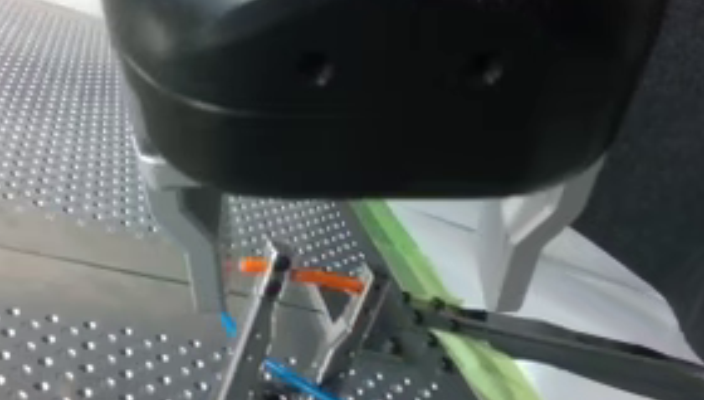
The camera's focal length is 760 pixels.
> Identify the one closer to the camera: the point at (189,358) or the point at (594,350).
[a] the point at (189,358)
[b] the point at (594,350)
a
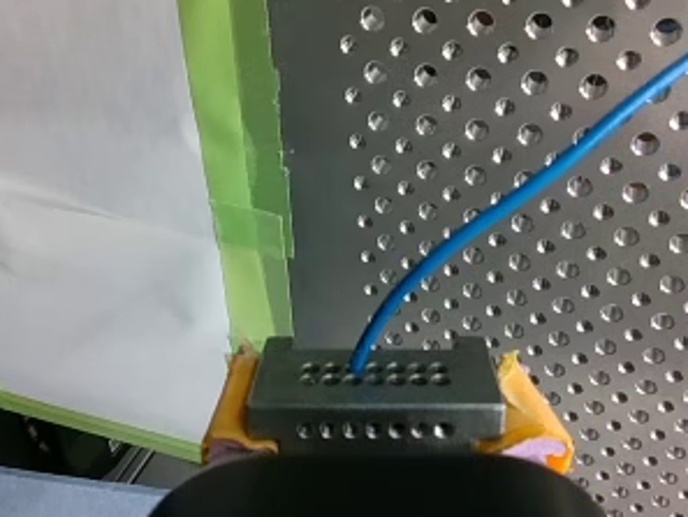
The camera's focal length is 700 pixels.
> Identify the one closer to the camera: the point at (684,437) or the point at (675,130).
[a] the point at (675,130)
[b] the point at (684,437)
a
